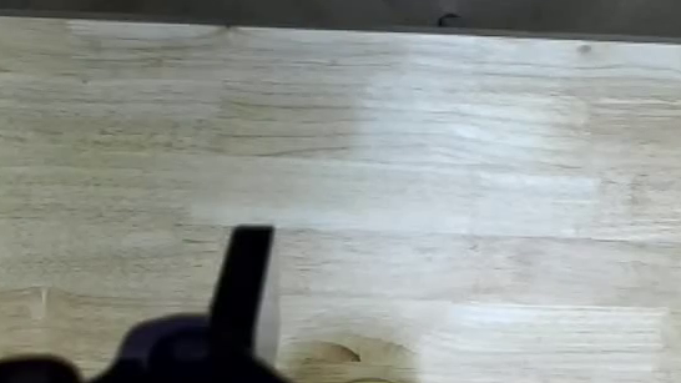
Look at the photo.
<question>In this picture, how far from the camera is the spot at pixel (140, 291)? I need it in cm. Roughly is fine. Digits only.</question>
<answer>65</answer>
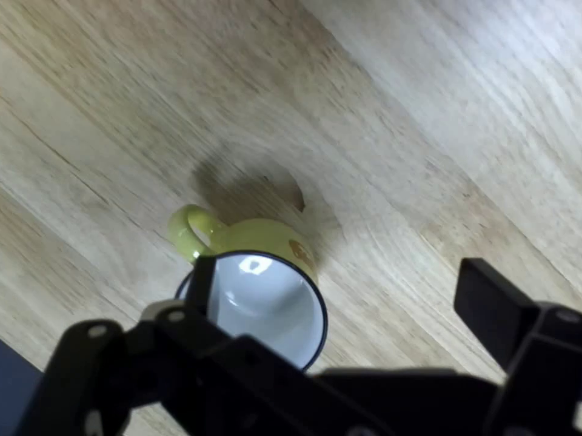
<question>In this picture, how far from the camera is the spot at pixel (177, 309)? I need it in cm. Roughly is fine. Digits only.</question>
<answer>11</answer>
